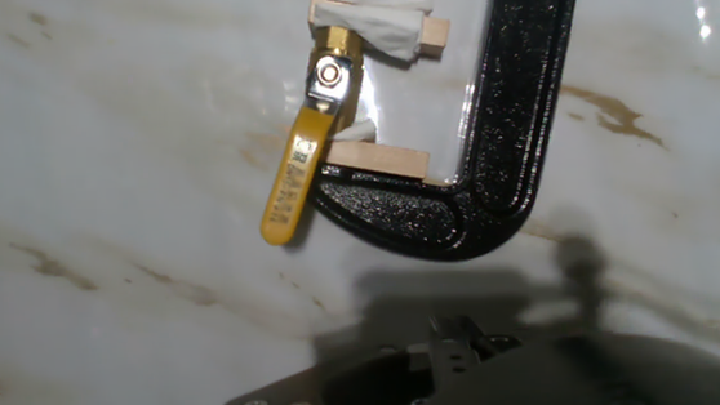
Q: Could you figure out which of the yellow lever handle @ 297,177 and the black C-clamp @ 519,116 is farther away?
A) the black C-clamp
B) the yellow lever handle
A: A
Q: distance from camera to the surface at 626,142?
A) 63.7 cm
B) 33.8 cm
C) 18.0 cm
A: B
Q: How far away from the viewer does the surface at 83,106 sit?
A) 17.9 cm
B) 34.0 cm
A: B
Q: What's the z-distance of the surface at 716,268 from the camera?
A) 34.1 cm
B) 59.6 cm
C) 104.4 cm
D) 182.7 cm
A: A
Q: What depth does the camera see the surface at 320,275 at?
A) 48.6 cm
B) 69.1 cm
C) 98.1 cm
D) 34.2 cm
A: D
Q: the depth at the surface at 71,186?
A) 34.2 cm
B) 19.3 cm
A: A
